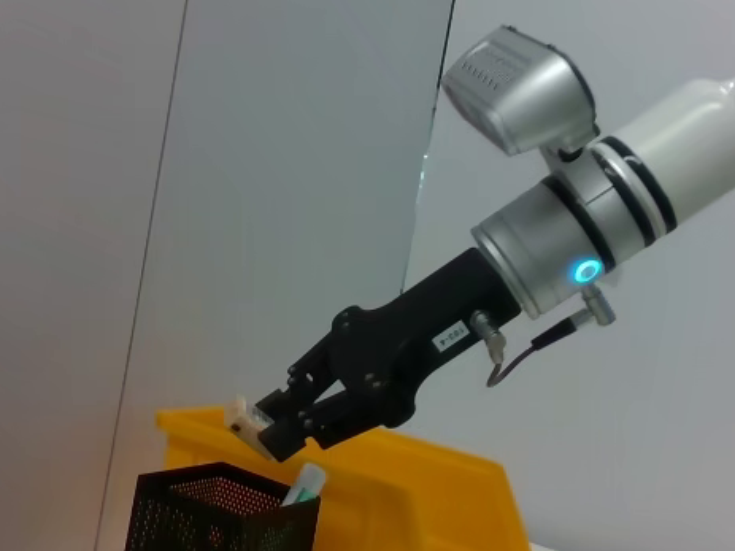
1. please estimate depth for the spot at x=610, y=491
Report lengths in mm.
925
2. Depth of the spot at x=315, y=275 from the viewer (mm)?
857
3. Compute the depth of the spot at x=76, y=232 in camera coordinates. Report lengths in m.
0.592
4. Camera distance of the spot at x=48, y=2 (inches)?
21.5
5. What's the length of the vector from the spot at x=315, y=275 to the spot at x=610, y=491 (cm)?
34.7
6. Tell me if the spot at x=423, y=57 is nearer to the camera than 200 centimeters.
Yes.
